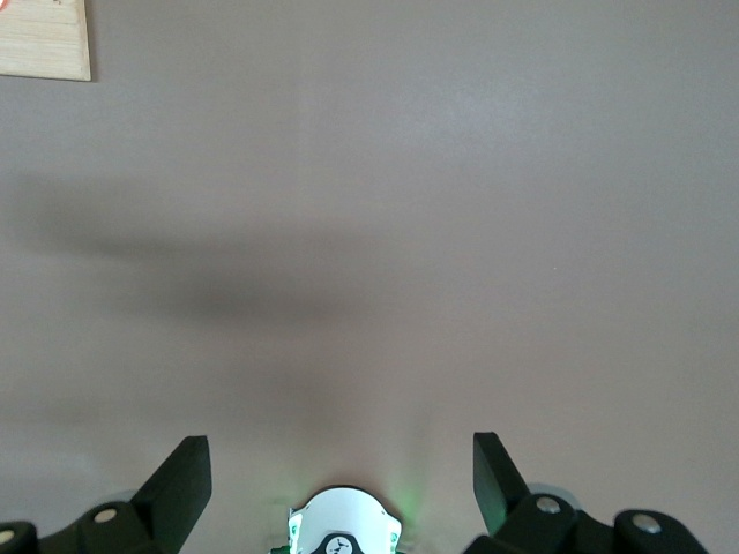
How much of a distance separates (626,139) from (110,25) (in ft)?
2.266

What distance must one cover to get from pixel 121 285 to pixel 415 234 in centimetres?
44.4

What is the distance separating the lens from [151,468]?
749 mm

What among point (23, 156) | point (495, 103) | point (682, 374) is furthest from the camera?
point (682, 374)

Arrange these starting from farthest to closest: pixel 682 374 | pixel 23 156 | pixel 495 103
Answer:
pixel 682 374, pixel 23 156, pixel 495 103

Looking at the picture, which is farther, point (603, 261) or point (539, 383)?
point (539, 383)

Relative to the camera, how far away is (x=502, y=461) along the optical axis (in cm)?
12.7

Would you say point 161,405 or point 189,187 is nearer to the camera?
point 189,187

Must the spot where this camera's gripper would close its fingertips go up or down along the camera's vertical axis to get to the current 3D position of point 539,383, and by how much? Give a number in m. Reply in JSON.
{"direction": "down", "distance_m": 0.101}

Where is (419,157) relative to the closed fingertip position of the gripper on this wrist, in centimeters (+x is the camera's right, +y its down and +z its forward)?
(7.4, -22.3, 43.8)

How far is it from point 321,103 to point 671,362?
2.069 ft

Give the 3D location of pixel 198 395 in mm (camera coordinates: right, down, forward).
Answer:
(-278, 186, 709)

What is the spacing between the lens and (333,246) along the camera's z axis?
638mm

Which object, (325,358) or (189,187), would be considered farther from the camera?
(325,358)

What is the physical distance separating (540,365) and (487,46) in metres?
0.452

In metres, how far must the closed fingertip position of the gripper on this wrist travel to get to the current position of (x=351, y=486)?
0.645

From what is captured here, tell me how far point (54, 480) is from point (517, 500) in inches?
36.37

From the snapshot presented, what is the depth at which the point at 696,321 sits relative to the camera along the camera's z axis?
2.113 ft

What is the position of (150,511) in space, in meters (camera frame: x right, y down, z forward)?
(-0.057, 0.060, 0.114)

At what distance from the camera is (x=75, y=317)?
683 mm

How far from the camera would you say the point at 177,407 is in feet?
2.351

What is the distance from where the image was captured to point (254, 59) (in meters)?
0.578

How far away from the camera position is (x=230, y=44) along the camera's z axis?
575 millimetres

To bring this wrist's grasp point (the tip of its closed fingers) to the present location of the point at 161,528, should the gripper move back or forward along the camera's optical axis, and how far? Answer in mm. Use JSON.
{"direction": "back", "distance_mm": 48}

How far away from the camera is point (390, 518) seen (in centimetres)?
74.0

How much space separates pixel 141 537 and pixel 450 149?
0.572 meters

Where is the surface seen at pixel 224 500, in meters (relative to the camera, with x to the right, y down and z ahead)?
(-0.253, 0.380, 0.760)
